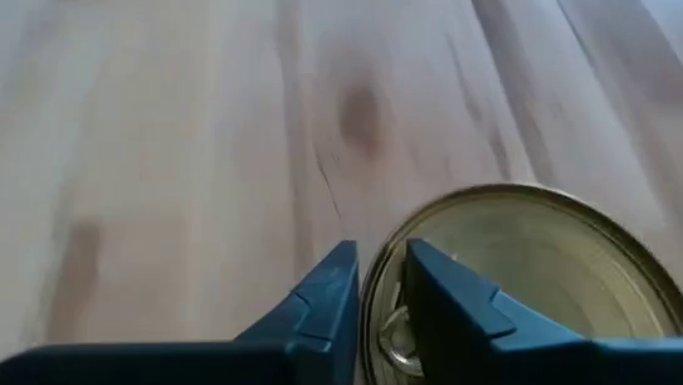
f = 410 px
measured depth of the dull gold lid near (x=542, y=262) (centimetres): 13.1
depth to pixel (x=242, y=258) (centimetres): 14.3
pixel (x=8, y=349) range from camera (centimetres): 13.1
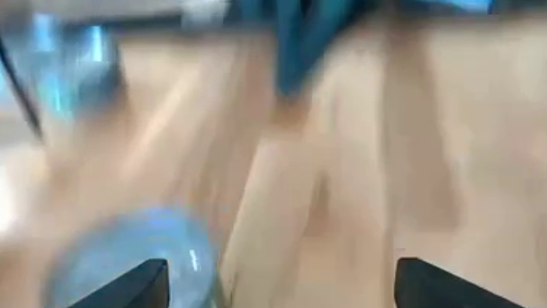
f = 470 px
measured depth of the blurred tin near (x=123, y=247) (centimetres): 22.6
depth to pixel (x=209, y=260) (centimetres): 21.9
pixel (x=239, y=118) range from camera (centimetres): 39.6
